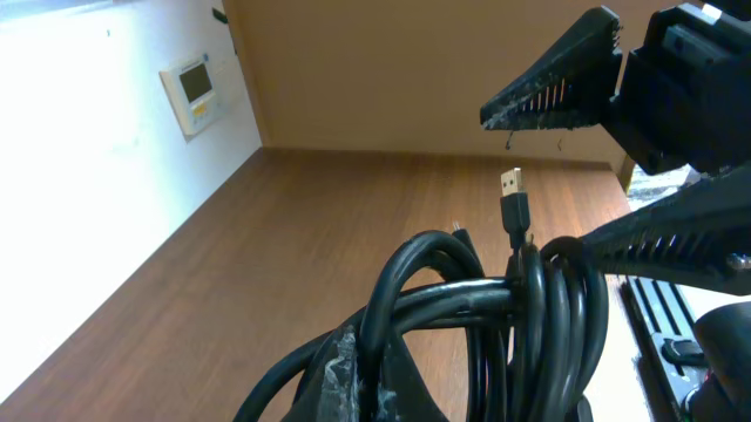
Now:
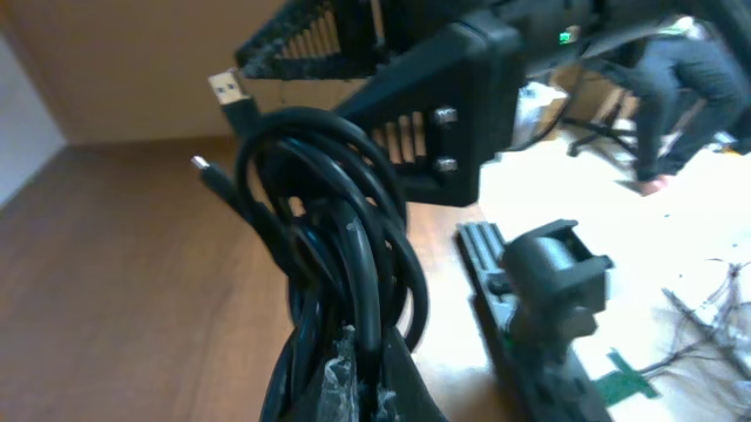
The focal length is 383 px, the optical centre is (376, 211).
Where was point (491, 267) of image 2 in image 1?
[666, 332]
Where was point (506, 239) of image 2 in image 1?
[691, 305]
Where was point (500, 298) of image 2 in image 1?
[679, 369]
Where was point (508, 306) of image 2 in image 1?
[689, 381]
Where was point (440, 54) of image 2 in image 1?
moved
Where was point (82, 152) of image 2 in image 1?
[274, 155]
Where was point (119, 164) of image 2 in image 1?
[300, 168]
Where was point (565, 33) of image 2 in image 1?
out of view
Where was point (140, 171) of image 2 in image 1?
[316, 176]
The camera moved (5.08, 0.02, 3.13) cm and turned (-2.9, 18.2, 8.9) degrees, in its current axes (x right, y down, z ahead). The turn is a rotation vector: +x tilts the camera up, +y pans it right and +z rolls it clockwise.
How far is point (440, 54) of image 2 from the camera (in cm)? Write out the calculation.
Match in image 1: it moved, so can't triangulate
Depth by eye ≈ 11.3 cm
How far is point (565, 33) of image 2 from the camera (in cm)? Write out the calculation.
Match in image 1: out of view, so can't triangulate
Depth by eye ≈ 16.4 cm
